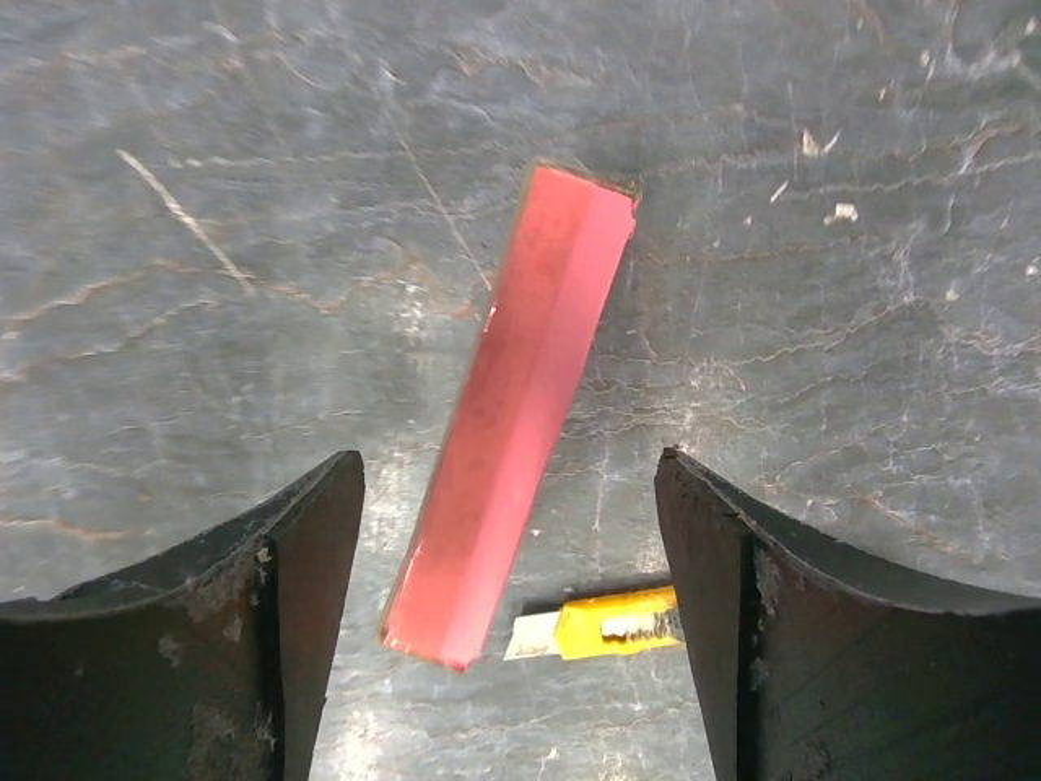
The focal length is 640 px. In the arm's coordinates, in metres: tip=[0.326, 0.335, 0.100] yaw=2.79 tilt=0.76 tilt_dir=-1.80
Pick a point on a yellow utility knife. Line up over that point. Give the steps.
Yellow utility knife: pixel (620, 625)
Going straight down, the gripper lands at: (509, 467)
Error right in the picture ≈ 0.031 m
Error up in the picture ≈ -0.079 m
Picture right, in the arm's axes = (cos(yaw), sin(yaw)) = (cos(2.79), sin(2.79)) = (-0.939, 0.344)
Picture up, in the arm's axes = (-sin(yaw), cos(yaw)) = (-0.344, -0.939)
Move = error right × picture right + error up × picture up = 0.031 × (-0.939, 0.344) + (-0.079) × (-0.344, -0.939) = (-0.002, 0.085) m
Target = tip + move = (0.326, 0.335) + (-0.002, 0.085) = (0.324, 0.420) m
Distance to move = √((-0.002)² + 0.085²) = 0.085 m
Lined up before the move (within 0.02 m)? 0.085 ≥ 0.02, so no
